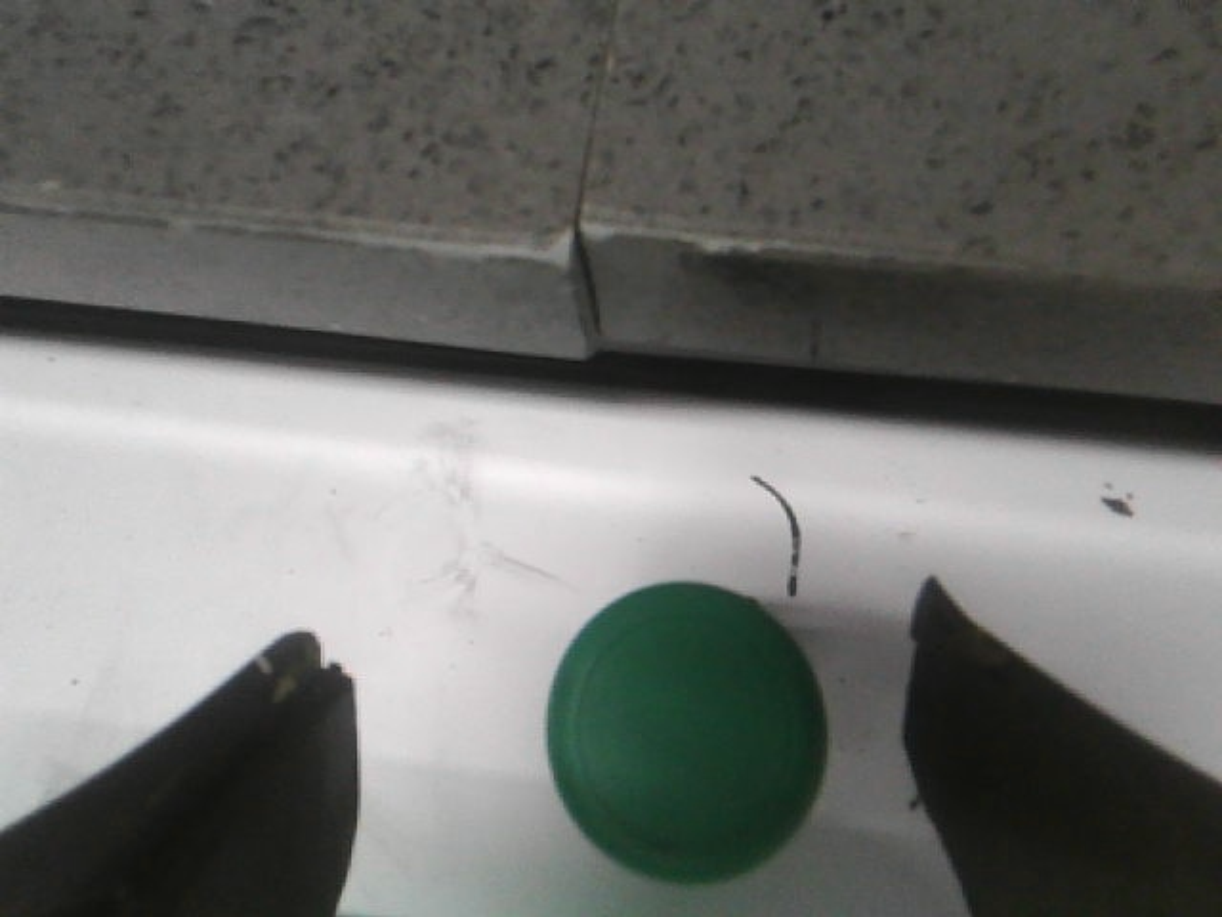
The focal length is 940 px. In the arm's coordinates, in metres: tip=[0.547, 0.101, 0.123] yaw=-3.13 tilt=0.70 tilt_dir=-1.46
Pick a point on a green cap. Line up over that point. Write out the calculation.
Green cap: pixel (690, 730)
Spot straight below the gripper: (639, 702)
Offset right in the picture ≈ 0.007 m
Offset up in the picture ≈ -0.004 m
Picture right, in the arm's axes = (cos(yaw), sin(yaw)) = (cos(-3.13), sin(-3.13)) = (-1.000, -0.012)
Picture up, in the arm's axes = (-sin(yaw), cos(yaw)) = (0.012, -1.000)
Move = offset right × picture right + offset up × picture up = 0.007 × (-1.000, -0.012) + (-0.004) × (0.012, -1.000) = (-0.007, 0.004) m
Goal = tip + move = (0.547, 0.101) + (-0.007, 0.004) = (0.540, 0.105) m
Length of the move = √((-0.007)² + 0.004²) = 0.008 m
Lined up to begin with (within 0.02 m)? 0.008 < 0.02, so yes
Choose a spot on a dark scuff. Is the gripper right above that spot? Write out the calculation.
Dark scuff: pixel (795, 533)
Spot straight below the gripper: (639, 702)
Offset right in the picture ≈ 0.031 m
Offset up in the picture ≈ 0.041 m
Picture right, in the arm's axes = (cos(yaw), sin(yaw)) = (cos(-3.13), sin(-3.13)) = (-1.000, -0.012)
Picture up, in the arm's axes = (-sin(yaw), cos(yaw)) = (0.012, -1.000)
Move = offset right × picture right + offset up × picture up = 0.031 × (-1.000, -0.012) + 0.041 × (0.012, -1.000) = (-0.031, -0.041) m
Goal = tip + move = (0.547, 0.101) + (-0.031, -0.041) = (0.516, 0.060) m
Length of the move = √((-0.031)² + (-0.041)²) = 0.051 m
Lined up (within 0.02 m)? 0.051 ≥ 0.02, so no
